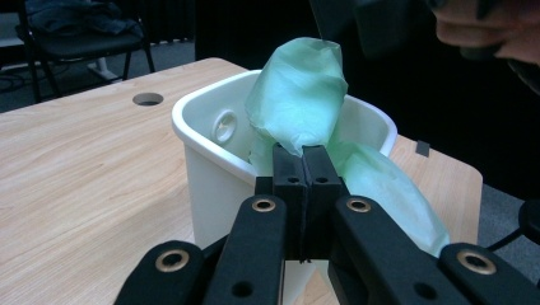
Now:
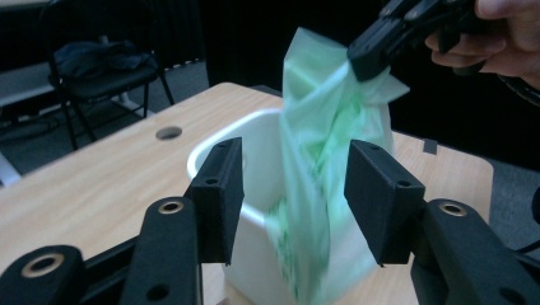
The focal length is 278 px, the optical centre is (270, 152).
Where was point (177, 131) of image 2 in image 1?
[158, 99]
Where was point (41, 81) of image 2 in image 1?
[6, 32]
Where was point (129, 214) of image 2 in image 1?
[90, 179]
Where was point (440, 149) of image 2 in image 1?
[432, 152]
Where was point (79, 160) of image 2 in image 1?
[38, 114]
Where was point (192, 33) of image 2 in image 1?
[184, 11]
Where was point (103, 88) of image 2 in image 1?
[79, 49]
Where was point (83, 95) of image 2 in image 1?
[55, 53]
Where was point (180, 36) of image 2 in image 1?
[170, 11]
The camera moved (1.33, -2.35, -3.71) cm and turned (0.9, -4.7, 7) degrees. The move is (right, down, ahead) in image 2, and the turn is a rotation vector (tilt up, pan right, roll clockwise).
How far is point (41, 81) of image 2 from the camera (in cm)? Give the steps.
In image 1: (6, 32)
Lens distortion: small
Corrected for the turn = (6, 32) rotated by (-0.9, 4.7, -7) degrees = (36, 75)
Parallax in y = 75 - 81 = -6 px, too small to triangulate
Depth by eye ≈ 149.5 cm
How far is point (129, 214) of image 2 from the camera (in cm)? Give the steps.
In image 1: (90, 179)
Lens distortion: small
Corrected for the turn = (90, 179) rotated by (-0.9, 4.7, -7) degrees = (125, 201)
Parallax in y = 201 - 214 = -13 px
Pixels from centre = 201 - 152 = 49 px
Depth = (focal length * move down - pixels from centre * move ahead) / parallax = (278 * (-2.35) - 49 * (-3.71)) / (-13) = (-653.3 - (-181.79)) / (-13) = -471.51 / (-13) = 36.3 cm
